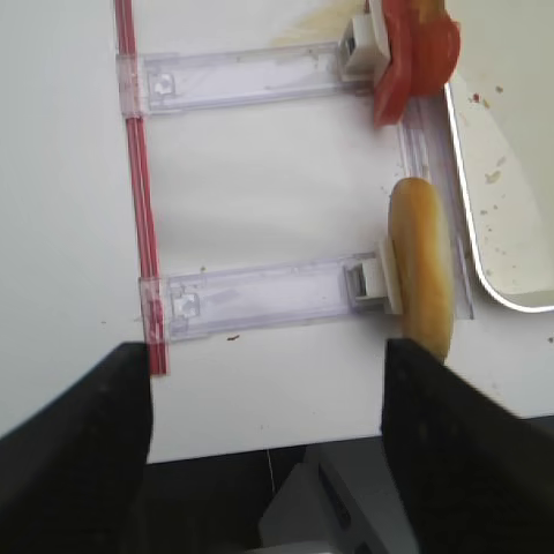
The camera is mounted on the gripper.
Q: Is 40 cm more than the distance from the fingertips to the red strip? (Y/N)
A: Y
